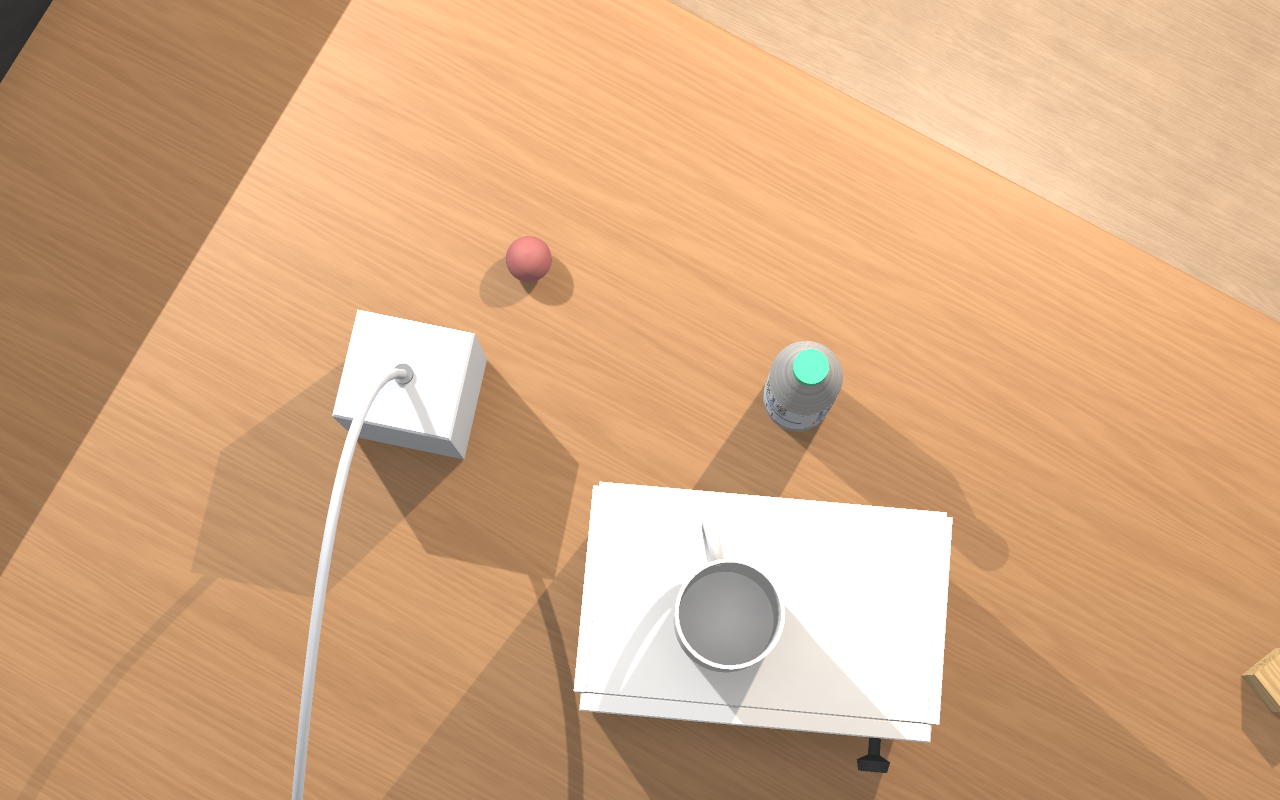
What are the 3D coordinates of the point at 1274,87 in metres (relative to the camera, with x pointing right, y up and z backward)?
(0.833, 0.410, -2.527)

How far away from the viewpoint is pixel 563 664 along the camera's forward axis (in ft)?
5.729

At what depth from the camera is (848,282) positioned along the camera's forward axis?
5.912 ft

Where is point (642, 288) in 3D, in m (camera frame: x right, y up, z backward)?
(0.002, 0.104, -1.803)

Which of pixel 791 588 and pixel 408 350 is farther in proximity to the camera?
pixel 408 350

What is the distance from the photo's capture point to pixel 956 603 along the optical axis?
1752 mm

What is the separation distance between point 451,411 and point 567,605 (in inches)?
8.80

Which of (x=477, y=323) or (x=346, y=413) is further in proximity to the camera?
(x=477, y=323)

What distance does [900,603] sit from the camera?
150.4 cm

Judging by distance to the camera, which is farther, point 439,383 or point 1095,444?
point 1095,444

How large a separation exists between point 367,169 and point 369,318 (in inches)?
8.35

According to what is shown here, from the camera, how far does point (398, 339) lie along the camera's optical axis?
5.479ft

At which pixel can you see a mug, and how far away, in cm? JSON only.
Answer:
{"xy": [727, 610], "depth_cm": 150.0}

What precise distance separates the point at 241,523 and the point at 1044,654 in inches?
29.23

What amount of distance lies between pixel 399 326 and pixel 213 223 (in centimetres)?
26.3

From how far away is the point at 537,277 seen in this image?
1.778 metres

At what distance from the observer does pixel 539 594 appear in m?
1.757

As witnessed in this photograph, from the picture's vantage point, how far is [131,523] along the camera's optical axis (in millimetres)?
1771
